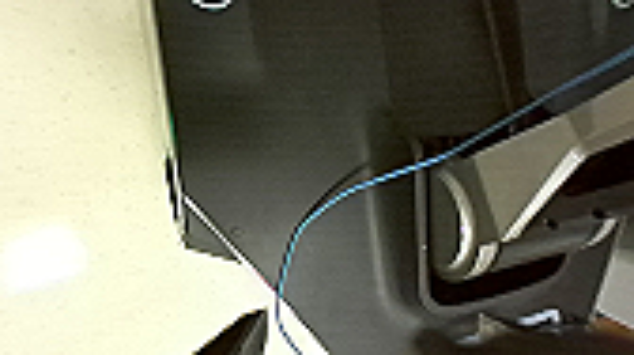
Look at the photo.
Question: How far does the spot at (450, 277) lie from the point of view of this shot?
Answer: 31.9 centimeters

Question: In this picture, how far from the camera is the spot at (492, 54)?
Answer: 44.6 centimeters

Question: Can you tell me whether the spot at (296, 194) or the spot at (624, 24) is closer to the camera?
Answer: The spot at (296, 194)

